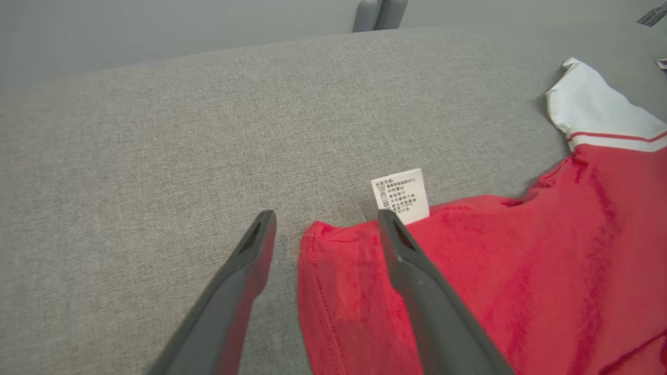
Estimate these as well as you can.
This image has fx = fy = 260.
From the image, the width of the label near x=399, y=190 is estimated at 3 cm.
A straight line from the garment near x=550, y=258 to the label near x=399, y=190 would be 12 cm long.
